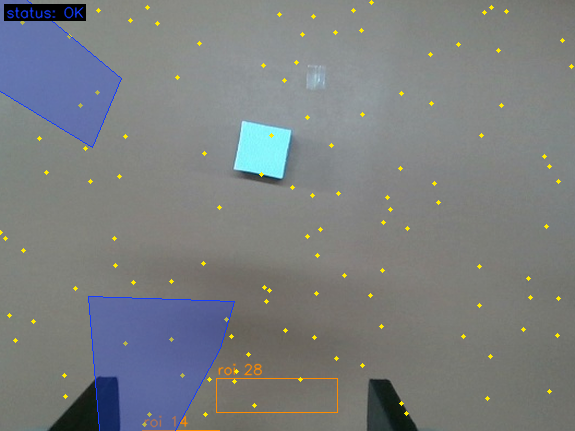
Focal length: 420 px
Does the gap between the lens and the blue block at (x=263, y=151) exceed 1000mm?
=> no
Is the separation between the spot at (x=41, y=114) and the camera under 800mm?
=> yes
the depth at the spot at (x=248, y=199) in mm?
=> 582mm
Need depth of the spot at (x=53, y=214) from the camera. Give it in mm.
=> 587mm
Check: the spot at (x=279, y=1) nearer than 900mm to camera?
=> yes
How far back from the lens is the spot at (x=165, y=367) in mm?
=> 607mm
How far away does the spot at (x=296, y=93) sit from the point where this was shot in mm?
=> 568mm
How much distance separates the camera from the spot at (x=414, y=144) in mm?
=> 572mm
